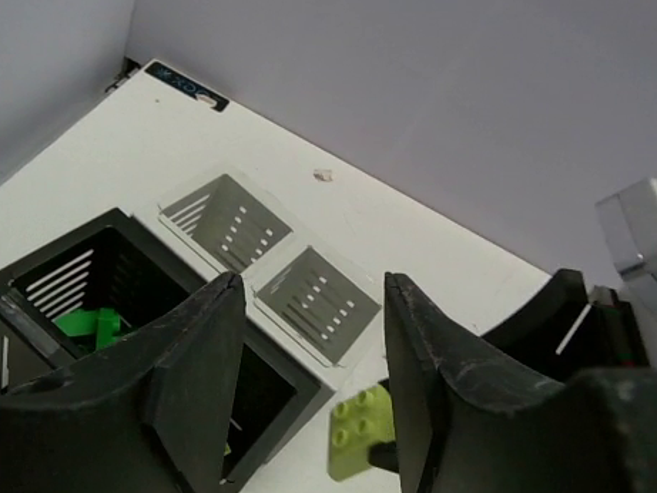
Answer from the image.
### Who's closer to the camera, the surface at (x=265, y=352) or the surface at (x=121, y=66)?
The surface at (x=265, y=352)

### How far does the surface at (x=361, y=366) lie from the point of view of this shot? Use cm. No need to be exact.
56 cm

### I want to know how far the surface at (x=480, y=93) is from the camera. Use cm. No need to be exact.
66 cm

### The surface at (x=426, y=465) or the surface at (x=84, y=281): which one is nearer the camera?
The surface at (x=426, y=465)

